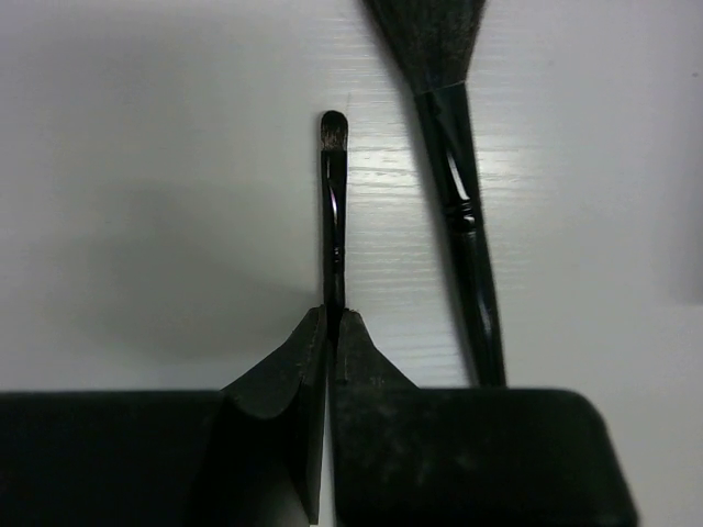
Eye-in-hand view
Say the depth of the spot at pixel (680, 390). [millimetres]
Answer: 191 mm.
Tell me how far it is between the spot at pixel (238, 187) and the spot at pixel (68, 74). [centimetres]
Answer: 5.5 cm.
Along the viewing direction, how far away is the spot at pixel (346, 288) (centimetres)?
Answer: 15.2 cm.
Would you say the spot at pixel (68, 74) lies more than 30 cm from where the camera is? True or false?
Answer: False.
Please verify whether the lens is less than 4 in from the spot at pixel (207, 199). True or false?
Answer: False.
